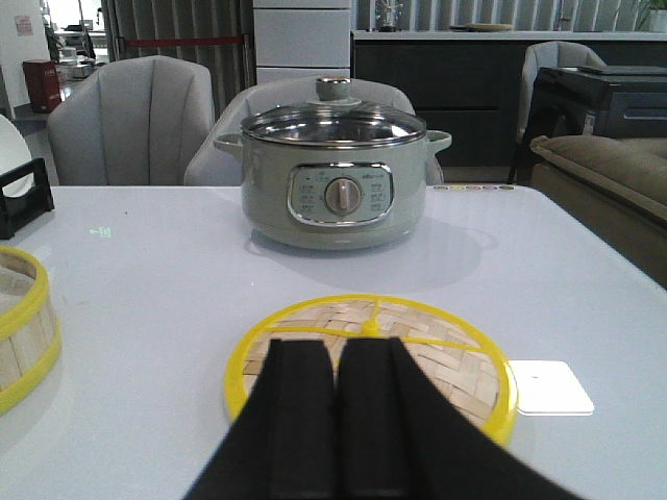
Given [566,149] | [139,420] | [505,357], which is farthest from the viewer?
[566,149]

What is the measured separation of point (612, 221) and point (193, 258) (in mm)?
1085

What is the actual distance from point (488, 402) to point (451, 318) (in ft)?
0.363

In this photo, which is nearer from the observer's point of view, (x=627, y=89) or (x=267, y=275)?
(x=267, y=275)

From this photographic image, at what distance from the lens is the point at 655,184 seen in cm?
115.7

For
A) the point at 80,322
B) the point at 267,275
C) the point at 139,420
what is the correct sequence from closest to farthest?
the point at 139,420
the point at 80,322
the point at 267,275

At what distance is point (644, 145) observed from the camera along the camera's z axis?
1.566m

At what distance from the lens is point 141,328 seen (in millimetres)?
477

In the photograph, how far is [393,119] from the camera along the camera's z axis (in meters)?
0.658

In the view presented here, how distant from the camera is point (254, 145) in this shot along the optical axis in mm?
594

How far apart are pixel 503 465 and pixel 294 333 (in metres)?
0.348

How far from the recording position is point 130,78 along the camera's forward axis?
1445mm

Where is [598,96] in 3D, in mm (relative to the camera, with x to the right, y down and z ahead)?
(873, -461, 1684)

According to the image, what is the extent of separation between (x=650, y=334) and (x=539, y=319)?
0.314ft

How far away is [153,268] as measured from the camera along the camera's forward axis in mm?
591

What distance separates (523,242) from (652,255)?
643 millimetres

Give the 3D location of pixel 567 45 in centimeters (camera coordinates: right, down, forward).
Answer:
(120.9, -98.2, 263.8)

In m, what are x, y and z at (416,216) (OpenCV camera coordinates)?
(0.108, -0.027, 0.640)

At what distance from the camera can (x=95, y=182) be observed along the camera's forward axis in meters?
1.484

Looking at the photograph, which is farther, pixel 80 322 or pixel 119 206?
pixel 119 206

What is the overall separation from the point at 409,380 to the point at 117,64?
5.167ft

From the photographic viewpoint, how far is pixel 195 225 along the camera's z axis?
2.337 feet

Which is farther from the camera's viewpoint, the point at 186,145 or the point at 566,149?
the point at 566,149
